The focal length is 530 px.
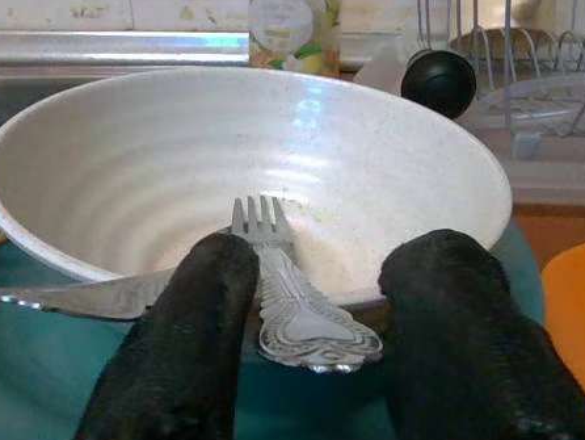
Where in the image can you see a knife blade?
[83, 301]

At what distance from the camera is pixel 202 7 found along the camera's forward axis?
56.0 cm

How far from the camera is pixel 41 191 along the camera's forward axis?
17.5cm

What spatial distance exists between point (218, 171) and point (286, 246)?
4.9 centimetres

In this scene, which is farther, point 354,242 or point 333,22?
point 333,22

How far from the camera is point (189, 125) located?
9.15 inches

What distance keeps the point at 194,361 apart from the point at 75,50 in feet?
1.89

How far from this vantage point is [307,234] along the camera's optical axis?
231 millimetres

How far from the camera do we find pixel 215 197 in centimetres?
23.3

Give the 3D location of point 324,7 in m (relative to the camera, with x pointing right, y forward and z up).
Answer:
(0.026, 0.427, 0.175)

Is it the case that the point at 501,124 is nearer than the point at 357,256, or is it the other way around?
the point at 357,256

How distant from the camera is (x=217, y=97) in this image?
0.23m

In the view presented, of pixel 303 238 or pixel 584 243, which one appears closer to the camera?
pixel 303 238

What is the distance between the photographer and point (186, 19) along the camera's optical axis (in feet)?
1.86

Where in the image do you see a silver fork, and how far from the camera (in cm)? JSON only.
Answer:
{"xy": [287, 273], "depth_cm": 11.0}

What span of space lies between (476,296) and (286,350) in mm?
31

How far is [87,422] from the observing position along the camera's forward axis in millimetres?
62

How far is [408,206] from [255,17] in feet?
1.00

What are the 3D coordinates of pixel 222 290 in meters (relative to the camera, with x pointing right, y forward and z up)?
(-0.011, 0.080, -0.011)
